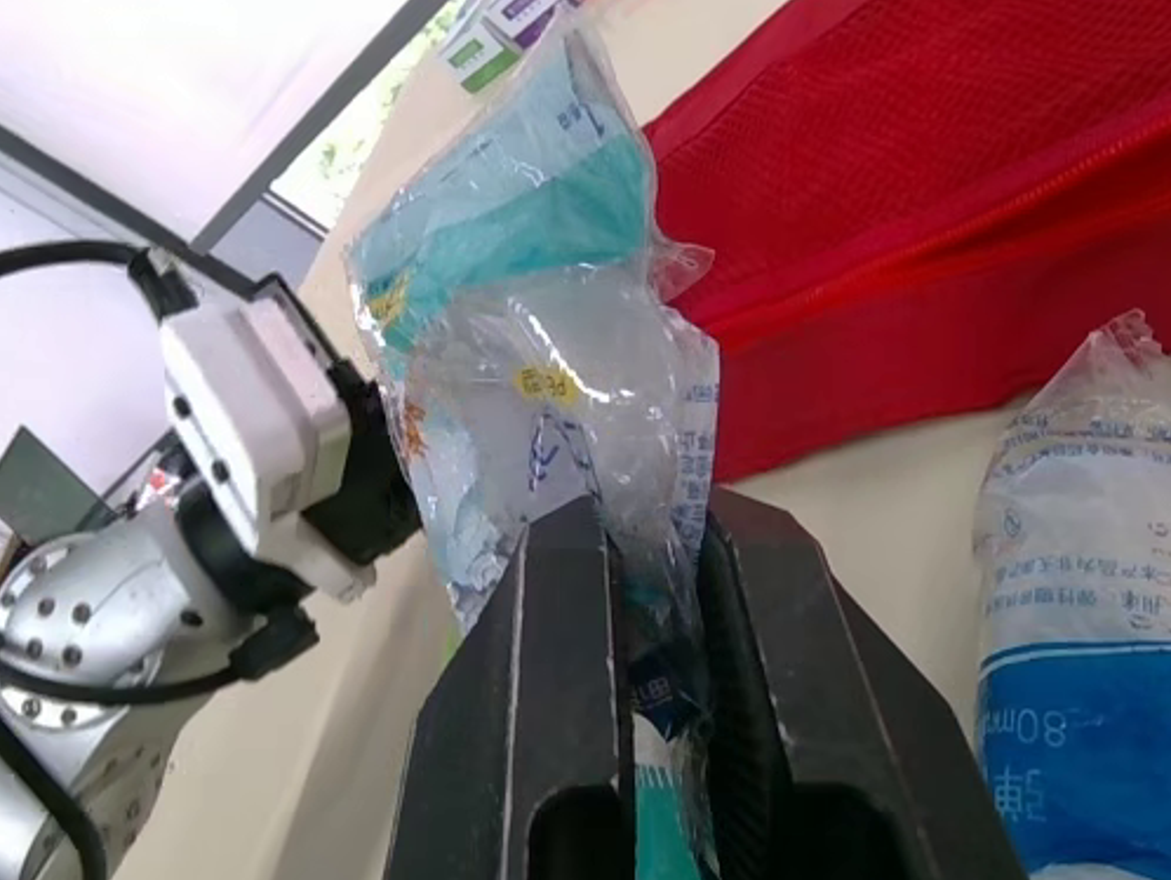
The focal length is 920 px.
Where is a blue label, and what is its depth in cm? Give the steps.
Location: (1108, 742)
Endpoints: (1114, 645), (1114, 864)
Span in the image = 864 - 645 = 219 px
Actual span ≈ 3.1 cm
Distance from the camera = focal length * actual span / span in the image = 920 * 3.1 / 219 = 13.0 cm
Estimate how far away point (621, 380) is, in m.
0.09
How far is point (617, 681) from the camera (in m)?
0.06
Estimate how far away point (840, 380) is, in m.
0.22
